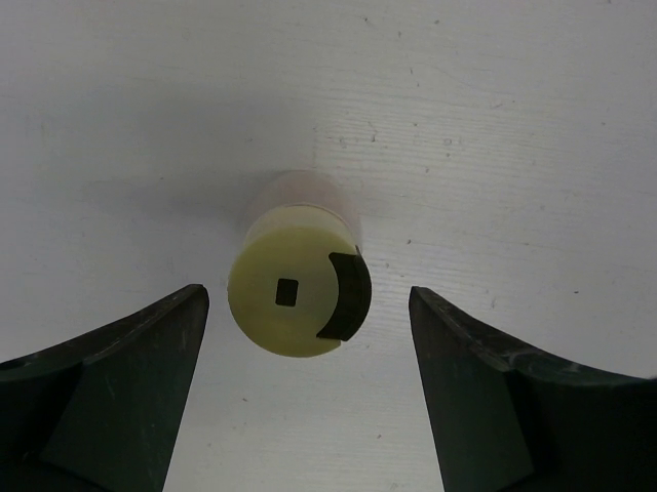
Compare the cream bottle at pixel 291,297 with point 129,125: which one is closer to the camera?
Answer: The cream bottle at pixel 291,297
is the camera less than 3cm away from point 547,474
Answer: Nope
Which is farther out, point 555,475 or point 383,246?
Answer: Point 383,246
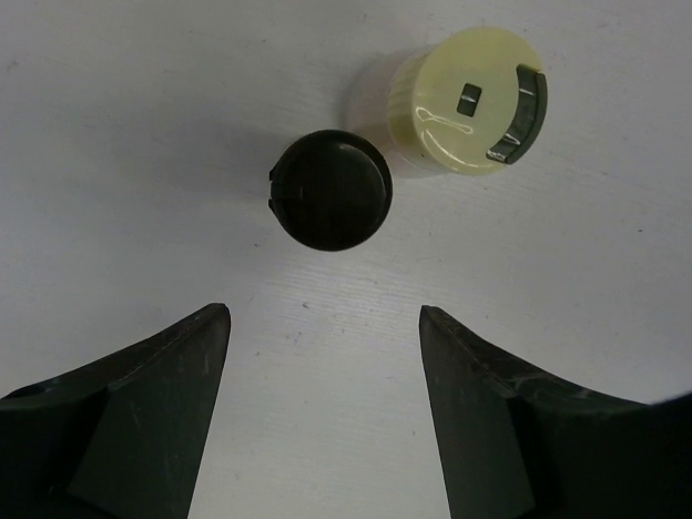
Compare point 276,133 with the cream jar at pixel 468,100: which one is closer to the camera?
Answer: The cream jar at pixel 468,100
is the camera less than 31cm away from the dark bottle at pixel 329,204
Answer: Yep
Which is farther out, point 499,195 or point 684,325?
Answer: Point 684,325
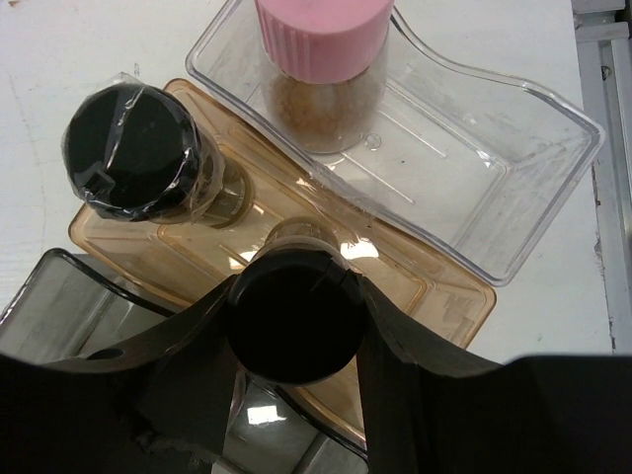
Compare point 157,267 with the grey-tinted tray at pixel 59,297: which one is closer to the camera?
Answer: The grey-tinted tray at pixel 59,297
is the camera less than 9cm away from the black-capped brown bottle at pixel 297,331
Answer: Nope
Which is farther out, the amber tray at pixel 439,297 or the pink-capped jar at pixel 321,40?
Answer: The amber tray
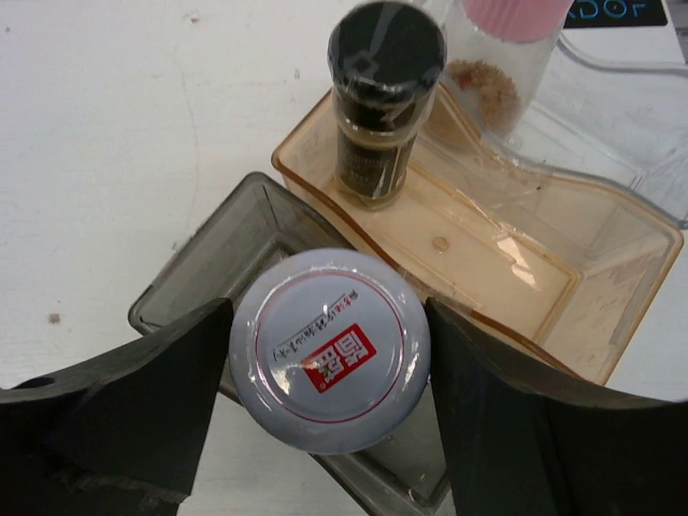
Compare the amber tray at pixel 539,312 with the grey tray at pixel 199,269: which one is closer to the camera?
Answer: The grey tray
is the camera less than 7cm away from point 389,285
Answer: Nope
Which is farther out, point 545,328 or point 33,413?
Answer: Point 545,328
